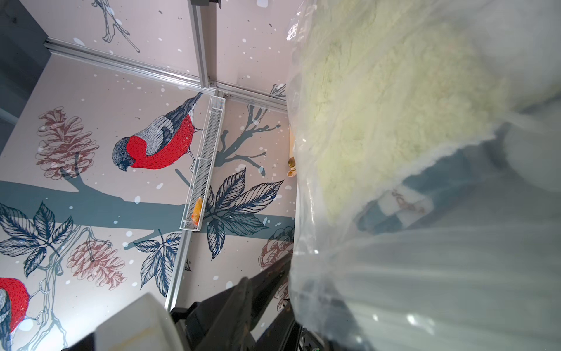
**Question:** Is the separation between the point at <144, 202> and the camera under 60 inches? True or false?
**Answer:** true

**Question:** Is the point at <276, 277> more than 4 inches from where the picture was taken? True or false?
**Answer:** true

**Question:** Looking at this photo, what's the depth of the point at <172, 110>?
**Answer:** 30.6 inches

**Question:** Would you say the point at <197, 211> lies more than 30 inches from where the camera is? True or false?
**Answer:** false

